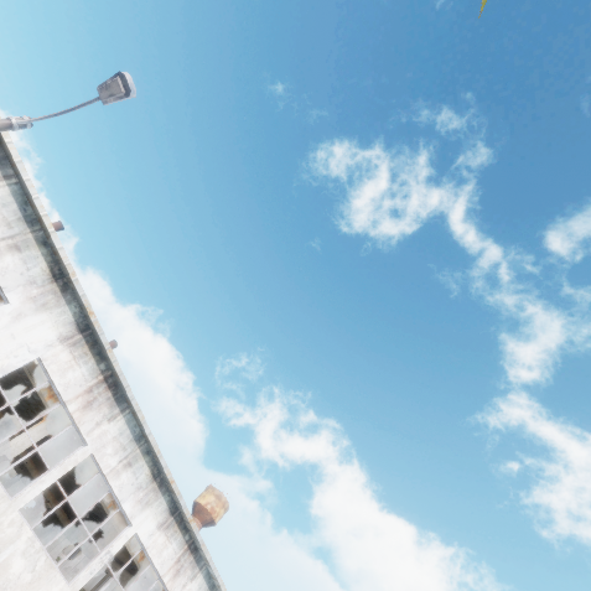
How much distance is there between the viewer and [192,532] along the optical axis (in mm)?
17371

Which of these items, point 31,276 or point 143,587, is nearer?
point 31,276

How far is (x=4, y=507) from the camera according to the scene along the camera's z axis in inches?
472

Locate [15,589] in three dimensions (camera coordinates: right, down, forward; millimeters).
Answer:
(-8902, 9336, 12189)

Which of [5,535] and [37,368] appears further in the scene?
[37,368]

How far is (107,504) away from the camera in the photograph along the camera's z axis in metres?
17.5

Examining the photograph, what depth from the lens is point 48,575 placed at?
13.0 metres

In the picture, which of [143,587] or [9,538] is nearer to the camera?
[9,538]

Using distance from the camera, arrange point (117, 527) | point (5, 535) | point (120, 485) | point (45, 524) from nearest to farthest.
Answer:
point (5, 535), point (120, 485), point (117, 527), point (45, 524)

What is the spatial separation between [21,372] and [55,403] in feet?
15.1

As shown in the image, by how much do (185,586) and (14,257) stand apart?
15615mm

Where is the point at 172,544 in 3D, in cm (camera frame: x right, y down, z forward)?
(-533, 1080, 1687)

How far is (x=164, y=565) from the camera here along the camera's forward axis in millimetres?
16513

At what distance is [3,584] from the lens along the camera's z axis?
11928mm

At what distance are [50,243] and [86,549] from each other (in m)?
23.8

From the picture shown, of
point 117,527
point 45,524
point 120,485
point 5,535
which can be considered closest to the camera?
point 5,535

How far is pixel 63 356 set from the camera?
44.0ft

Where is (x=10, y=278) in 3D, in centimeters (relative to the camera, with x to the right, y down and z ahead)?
(-897, -54, 1218)

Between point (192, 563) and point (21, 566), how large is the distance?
7.60m

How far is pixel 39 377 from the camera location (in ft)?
50.4

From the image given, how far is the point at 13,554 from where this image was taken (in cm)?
1215

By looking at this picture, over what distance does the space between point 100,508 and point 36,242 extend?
2201 cm

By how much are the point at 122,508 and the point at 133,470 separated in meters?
1.47
